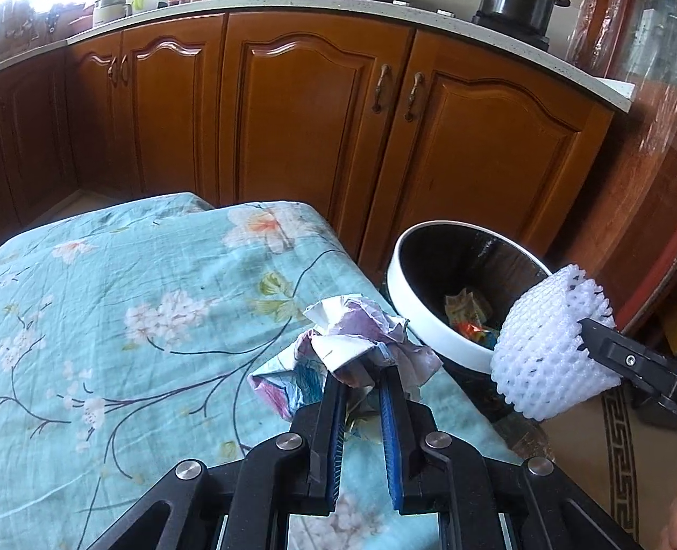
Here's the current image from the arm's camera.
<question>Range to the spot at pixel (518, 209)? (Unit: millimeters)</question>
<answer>677 millimeters</answer>
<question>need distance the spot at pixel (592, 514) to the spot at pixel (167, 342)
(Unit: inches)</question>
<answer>10.4 inches</answer>
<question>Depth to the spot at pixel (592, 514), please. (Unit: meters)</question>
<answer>0.039 meters</answer>
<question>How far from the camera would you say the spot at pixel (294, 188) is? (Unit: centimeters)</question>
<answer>84.3 centimeters</answer>
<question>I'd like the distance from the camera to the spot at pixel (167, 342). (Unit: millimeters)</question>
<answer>229 millimeters</answer>
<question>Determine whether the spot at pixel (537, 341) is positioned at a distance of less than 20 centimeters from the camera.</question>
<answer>yes</answer>
